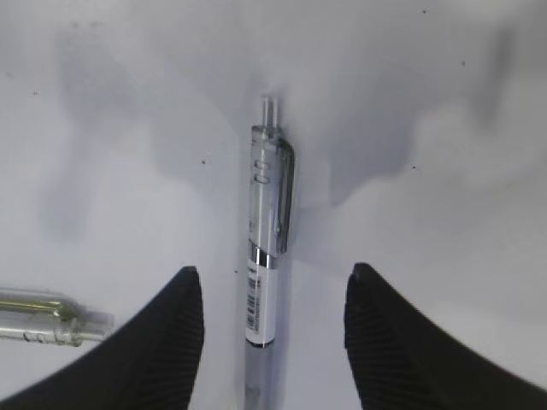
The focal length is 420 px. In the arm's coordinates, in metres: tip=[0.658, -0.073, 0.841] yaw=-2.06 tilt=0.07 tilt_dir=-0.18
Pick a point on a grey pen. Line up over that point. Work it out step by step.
Grey pen: pixel (272, 154)
Going straight down, the gripper lands at: (271, 227)
Error right in the image ~ 0.000 m
Error up in the image ~ 0.026 m
Image right, in the arm's axes = (cos(yaw), sin(yaw)) = (cos(-2.06), sin(-2.06)) = (-0.470, -0.883)
Image up, in the arm's axes = (-sin(yaw), cos(yaw)) = (0.883, -0.470)
Move = error right * image right + error up * image up = 0.000 * (-0.470, -0.883) + 0.026 * (0.883, -0.470) = (0.023, -0.012) m
New position = tip + move = (0.658, -0.073) + (0.023, -0.012) = (0.681, -0.085) m
Distance to move = sqrt(0.023**2 + (-0.012)**2) = 0.026 m
Lined up before the move (within 0.02 m)? 0.026 >= 0.02, so no
